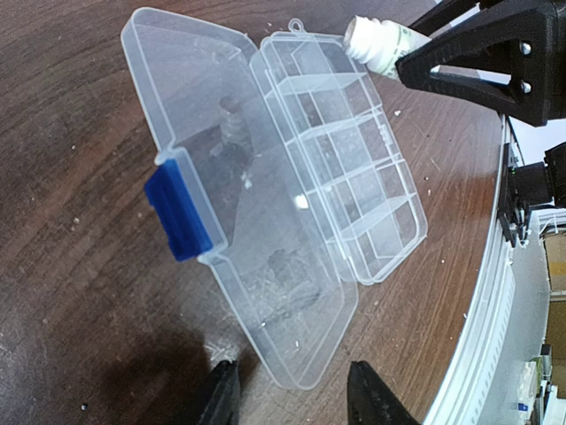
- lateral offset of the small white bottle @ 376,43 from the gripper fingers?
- Right: 3.9 centimetres.
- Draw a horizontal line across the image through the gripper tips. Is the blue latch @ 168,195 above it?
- Yes.
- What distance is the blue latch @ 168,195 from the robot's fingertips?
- 7.1 centimetres.
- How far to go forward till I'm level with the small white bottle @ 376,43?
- 8.3 centimetres.
